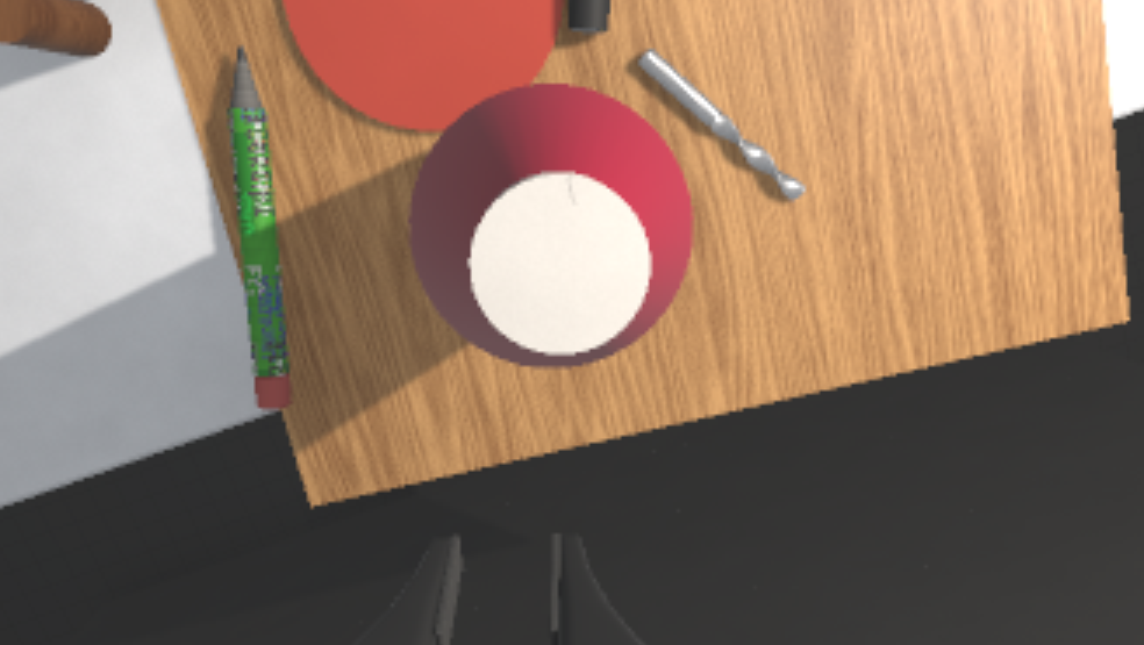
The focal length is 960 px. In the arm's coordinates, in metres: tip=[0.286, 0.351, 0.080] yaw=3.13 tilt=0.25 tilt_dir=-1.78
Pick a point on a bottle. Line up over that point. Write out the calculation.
Bottle: at (549, 231)
Where the gripper would land: (518, 358)
Error right in the picture ≈ 0.007 m
Error up in the picture ≈ 0.034 m
Picture right, in the arm's axes = (cos(yaw), sin(yaw)) = (cos(3.13), sin(3.13)) = (-1.000, 0.012)
Picture up, in the arm's axes = (-sin(yaw), cos(yaw)) = (-0.012, -1.000)
Move = error right × picture right + error up × picture up = 0.007 × (-1.000, 0.012) + 0.034 × (-0.012, -1.000) = (-0.007, -0.034) m
Target = tip + move = (0.286, 0.351) + (-0.007, -0.034) = (0.279, 0.317) m
Distance to move = √((-0.007)² + (-0.034)²) = 0.035 m
Lined up already (within 0.02 m)? 0.035 ≥ 0.02, so no
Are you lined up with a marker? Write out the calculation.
Marker: at (259, 238)
Where the gripper would land: (518, 358)
Error right in the picture ≈ -0.093 m
Error up in the picture ≈ 0.016 m
Picture right, in the arm's axes = (cos(yaw), sin(yaw)) = (cos(3.13), sin(3.13)) = (-1.000, 0.012)
Picture up, in the arm's axes = (-sin(yaw), cos(yaw)) = (-0.012, -1.000)
Move = error right × picture right + error up × picture up = -0.093 × (-1.000, 0.012) + 0.016 × (-0.012, -1.000) = (0.093, -0.017) m
Target = tip + move = (0.286, 0.351) + (0.093, -0.017) = (0.379, 0.334) m
Distance to move = √(0.093² + (-0.017)²) = 0.095 m
Lined up (within 0.02 m)? 0.095 ≥ 0.02, so no
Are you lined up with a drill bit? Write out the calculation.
Drill bit: at (716, 120)
Where the gripper would land: (518, 358)
Error right in the picture ≈ 0.071 m
Error up in the picture ≈ 0.054 m
Picture right, in the arm's axes = (cos(yaw), sin(yaw)) = (cos(3.13), sin(3.13)) = (-1.000, 0.012)
Picture up, in the arm's axes = (-sin(yaw), cos(yaw)) = (-0.012, -1.000)
Move = error right × picture right + error up × picture up = 0.071 × (-1.000, 0.012) + 0.054 × (-0.012, -1.000) = (-0.072, -0.053) m
Target = tip + move = (0.286, 0.351) + (-0.072, -0.053) = (0.214, 0.298) m
Distance to move = √((-0.072)² + (-0.053)²) = 0.089 m
Lined up (within 0.02 m)? 0.089 ≥ 0.02, so no
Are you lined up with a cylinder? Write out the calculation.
Cylinder: at (36, 19)
Where the gripper would land: (518, 358)
Error right in the picture ≈ -0.140 m
Error up in the picture ≈ 0.086 m
Picture right, in the arm's axes = (cos(yaw), sin(yaw)) = (cos(3.13), sin(3.13)) = (-1.000, 0.012)
Picture up, in the arm's axes = (-sin(yaw), cos(yaw)) = (-0.012, -1.000)
Move = error right × picture right + error up × picture up = -0.140 × (-1.000, 0.012) + 0.086 × (-0.012, -1.000) = (0.139, -0.088) m
Target = tip + move = (0.286, 0.351) + (0.139, -0.088) = (0.425, 0.263) m
Distance to move = √(0.139² + (-0.088)²) = 0.165 m
Lined up (within 0.02 m)? 0.165 ≥ 0.02, so no
